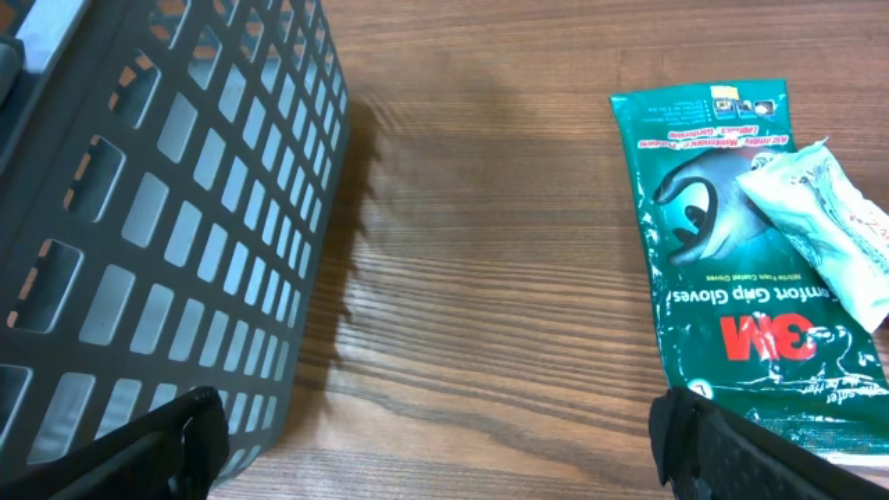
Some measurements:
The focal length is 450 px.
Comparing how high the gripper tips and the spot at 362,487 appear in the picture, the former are higher.
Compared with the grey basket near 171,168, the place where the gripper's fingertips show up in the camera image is lower.
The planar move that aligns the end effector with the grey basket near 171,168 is 10.9 centimeters left and 2.3 centimeters up.
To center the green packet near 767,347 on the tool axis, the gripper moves 21.7 centimeters right and 11.9 centimeters down.
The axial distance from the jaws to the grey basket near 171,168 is 10.3 centimeters.
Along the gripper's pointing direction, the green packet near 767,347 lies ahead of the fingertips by 17.1 centimeters.
